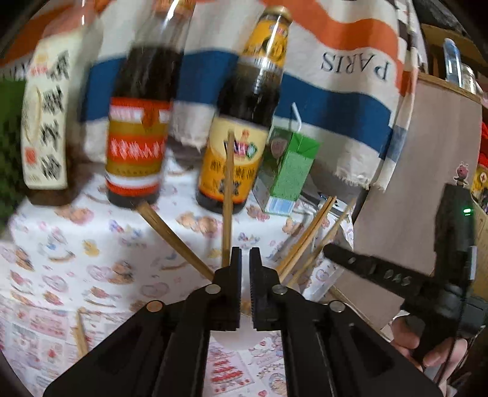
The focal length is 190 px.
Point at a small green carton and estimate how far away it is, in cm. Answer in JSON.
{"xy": [288, 154], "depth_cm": 20.5}
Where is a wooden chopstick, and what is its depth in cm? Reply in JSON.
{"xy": [143, 208], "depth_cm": 9.3}
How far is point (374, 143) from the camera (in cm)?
18.6
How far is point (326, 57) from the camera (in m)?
0.200
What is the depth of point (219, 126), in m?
0.167
